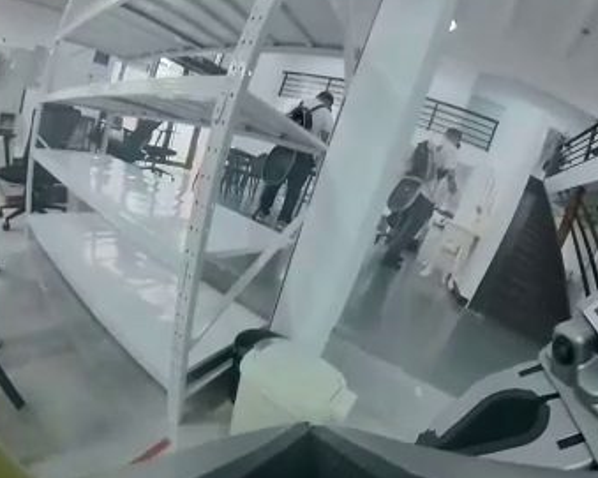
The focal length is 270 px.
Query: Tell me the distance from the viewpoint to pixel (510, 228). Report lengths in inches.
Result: 86.8in
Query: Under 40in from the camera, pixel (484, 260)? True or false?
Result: false
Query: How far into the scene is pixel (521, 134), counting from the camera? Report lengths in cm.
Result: 481.8cm
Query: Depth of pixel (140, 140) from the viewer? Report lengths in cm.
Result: 285.1cm
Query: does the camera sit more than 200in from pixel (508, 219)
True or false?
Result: false
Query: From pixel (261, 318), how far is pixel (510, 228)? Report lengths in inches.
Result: 99.1in
